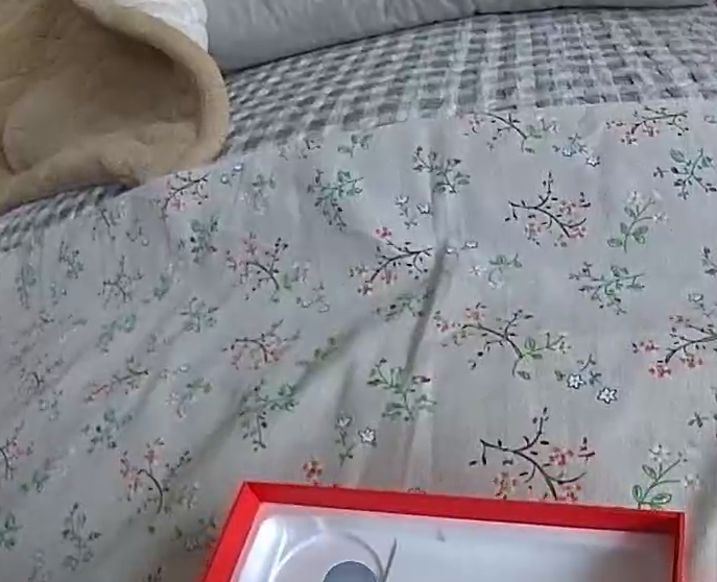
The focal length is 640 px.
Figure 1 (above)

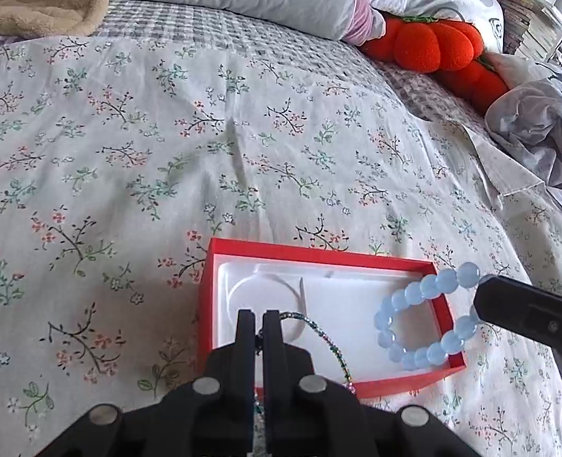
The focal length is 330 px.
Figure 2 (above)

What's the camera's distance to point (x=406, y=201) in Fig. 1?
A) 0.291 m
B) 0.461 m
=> B)
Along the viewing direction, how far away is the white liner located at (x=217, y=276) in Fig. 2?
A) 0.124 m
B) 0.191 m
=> B)
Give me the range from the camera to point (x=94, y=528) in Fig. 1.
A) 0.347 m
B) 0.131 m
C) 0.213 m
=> A)
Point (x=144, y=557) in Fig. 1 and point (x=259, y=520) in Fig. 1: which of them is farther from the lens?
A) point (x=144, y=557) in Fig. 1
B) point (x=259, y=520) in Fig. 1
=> A)
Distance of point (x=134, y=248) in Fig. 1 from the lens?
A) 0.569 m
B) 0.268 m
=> A)
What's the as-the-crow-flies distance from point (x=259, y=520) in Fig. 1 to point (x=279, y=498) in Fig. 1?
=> 0.013 m
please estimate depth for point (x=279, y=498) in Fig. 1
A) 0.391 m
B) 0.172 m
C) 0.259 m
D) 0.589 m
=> C)
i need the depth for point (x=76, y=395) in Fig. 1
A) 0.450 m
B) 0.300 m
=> A)
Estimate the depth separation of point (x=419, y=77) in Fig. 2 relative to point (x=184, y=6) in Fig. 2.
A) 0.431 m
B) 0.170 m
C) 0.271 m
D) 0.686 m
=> B)
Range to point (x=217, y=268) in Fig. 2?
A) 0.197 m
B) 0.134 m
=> A)
